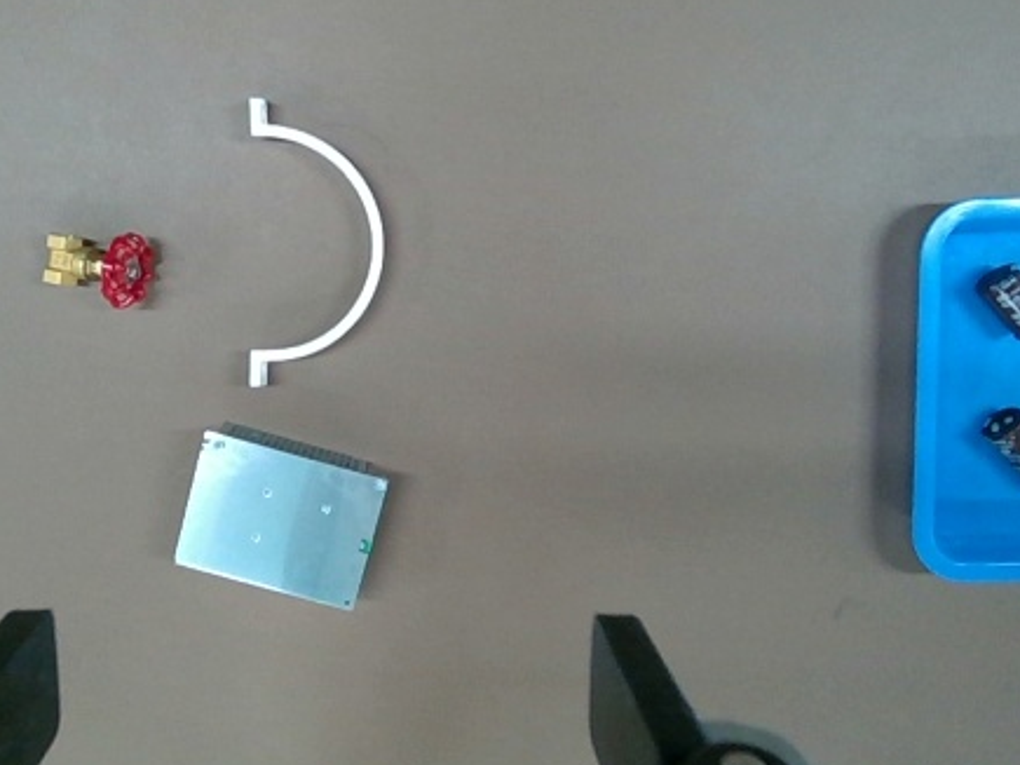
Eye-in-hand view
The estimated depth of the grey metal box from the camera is 62.6 centimeters.
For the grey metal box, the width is 12.8 centimeters.
